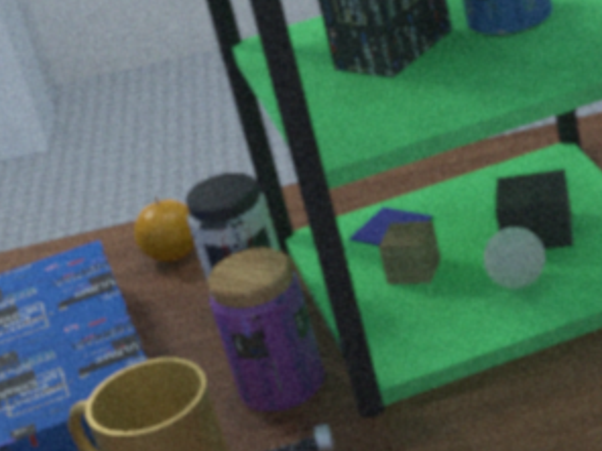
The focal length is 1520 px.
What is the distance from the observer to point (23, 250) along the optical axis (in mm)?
1593

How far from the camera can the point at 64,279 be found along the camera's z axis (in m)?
1.413

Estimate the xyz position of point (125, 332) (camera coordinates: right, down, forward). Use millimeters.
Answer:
(-149, 91, 1312)

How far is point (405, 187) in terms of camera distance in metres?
1.524

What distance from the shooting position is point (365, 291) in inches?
53.14

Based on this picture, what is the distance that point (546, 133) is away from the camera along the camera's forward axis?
1.556 meters

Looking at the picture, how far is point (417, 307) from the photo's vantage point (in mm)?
1308

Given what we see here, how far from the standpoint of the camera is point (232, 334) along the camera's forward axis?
1.216 m

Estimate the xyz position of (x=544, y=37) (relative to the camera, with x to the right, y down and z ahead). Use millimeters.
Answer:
(199, -154, 1233)

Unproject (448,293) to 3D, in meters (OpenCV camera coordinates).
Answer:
(0.128, 0.059, 1.316)

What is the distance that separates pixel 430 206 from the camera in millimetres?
1452

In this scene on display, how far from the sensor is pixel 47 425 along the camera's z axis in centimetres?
122.0
